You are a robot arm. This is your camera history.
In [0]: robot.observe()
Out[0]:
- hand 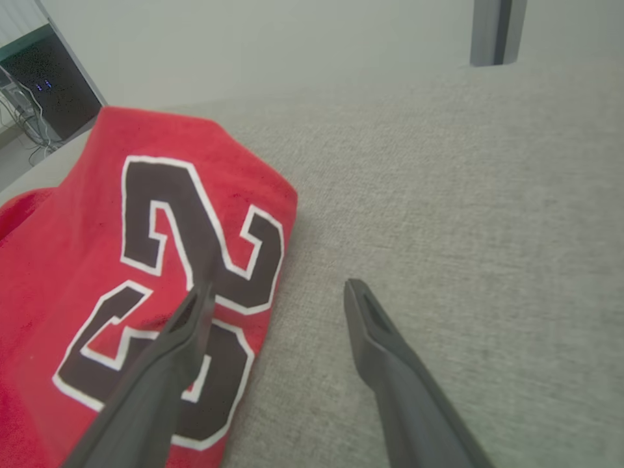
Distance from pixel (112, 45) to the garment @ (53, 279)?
92.0cm

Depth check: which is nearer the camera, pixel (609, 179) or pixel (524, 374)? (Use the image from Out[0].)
Pixel (524, 374)

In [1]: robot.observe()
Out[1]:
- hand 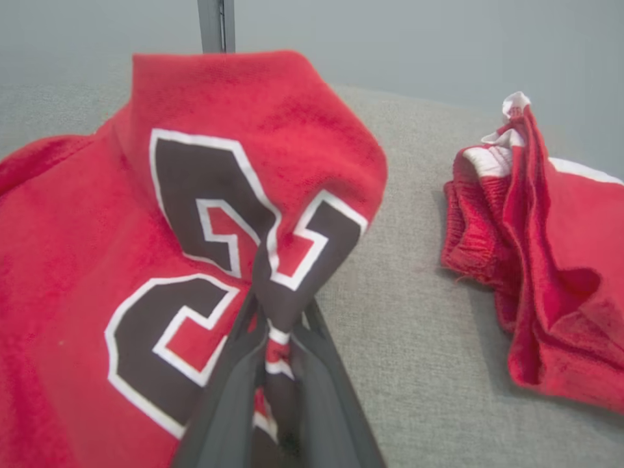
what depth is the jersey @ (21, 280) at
11.8cm

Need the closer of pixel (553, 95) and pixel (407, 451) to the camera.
Pixel (407, 451)

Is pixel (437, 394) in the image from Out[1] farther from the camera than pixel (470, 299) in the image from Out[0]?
Yes

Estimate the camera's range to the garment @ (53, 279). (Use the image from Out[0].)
13.9cm

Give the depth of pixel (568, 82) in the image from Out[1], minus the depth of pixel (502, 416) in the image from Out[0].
52.7cm

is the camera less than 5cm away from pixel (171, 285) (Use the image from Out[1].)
No

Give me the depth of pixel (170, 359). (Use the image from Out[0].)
7.0cm

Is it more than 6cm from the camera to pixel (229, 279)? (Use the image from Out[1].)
Yes

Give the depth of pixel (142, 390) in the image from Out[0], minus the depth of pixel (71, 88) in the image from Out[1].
-19.9cm

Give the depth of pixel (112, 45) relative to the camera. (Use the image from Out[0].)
79.7cm

